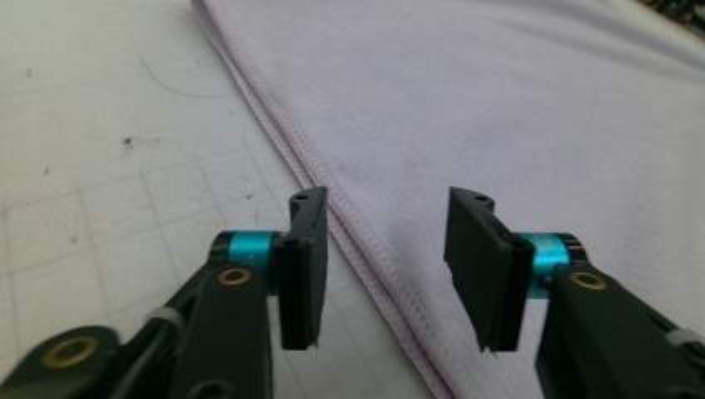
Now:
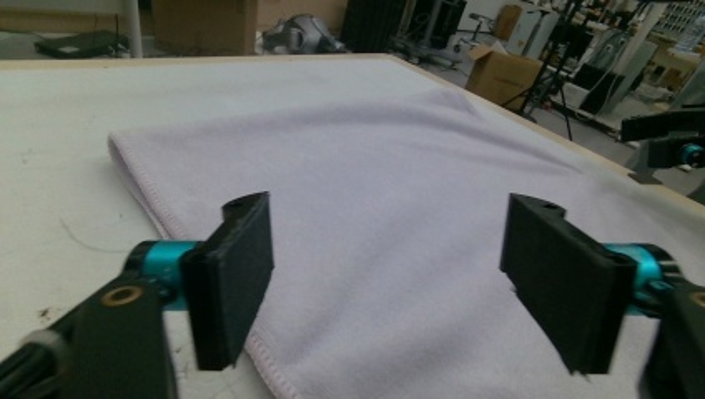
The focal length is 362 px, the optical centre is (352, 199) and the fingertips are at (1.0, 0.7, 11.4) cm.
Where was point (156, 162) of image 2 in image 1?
[239, 12]
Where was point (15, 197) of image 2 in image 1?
[100, 30]
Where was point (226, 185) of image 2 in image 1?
[310, 43]
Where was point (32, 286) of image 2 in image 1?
[116, 116]
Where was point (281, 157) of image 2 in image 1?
[370, 22]
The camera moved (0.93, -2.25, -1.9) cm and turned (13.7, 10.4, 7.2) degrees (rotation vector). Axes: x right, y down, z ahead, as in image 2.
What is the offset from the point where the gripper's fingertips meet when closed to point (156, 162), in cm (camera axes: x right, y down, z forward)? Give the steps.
In image 1: (239, 12)
Lens distortion: small
Corrected for the turn = (239, 12) rotated by (-13.7, -10.4, -7.2) degrees = (158, 120)
Disparity in y = 120 - 162 = -42 px
Pixels from centre = 120 - 199 = -79 px
Depth = (focal length × move down - pixels from centre × move ahead) / disparity = (362 × (-2.25) - (-79) × (-1.9)) / (-42) = (-814.5 - 150.1) / (-42) = -964.6 / (-42) = 23.0 cm
Right of the camera ≈ -12.6 cm
Down from the camera ≈ -2.4 cm
Offset = (right, down, depth) - fingertips = (-12.6, -2.4, 23.0) - (1.0, 0.7, 11.4) = (-13.6, -3.1, 11.6) cm
Is that point where the fingertips would close? no
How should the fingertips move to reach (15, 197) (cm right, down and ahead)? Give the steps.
In image 1: (100, 30)
Lens distortion: small
Corrected for the turn = (100, 30) rotated by (-13.7, -10.4, -7.2) degrees = (-4, 147)
Disparity in y = 147 - 197 = -50 px
Pixels from centre = 147 - 199 = -52 px
Depth = (focal length × move down - pixels from centre × move ahead) / disparity = (362 × (-2.25) - (-52) × (-1.9)) / (-50) = (-814.5 - 98.8) / (-50) = -913.3 / (-50) = 18.3 cm
Right of the camera ≈ -17.2 cm
Down from the camera ≈ -0.1 cm
Offset = (right, down, depth) - fingertips = (-17.2, -0.1, 18.3) - (1.0, 0.7, 11.4) = (-18.2, -0.8, 6.9) cm
Is that point where the fingertips would close? no
